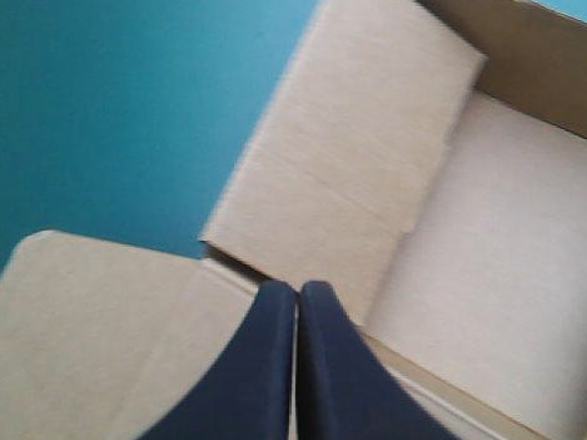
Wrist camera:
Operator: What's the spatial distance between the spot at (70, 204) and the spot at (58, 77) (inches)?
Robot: 4.1 inches
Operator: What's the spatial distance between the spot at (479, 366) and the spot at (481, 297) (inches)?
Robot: 1.6 inches
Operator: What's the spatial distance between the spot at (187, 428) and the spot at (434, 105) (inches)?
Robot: 11.7 inches
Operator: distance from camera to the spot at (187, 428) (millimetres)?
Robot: 74 millimetres
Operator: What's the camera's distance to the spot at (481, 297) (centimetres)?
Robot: 38.3 centimetres
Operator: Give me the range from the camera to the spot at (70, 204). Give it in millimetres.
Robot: 440 millimetres
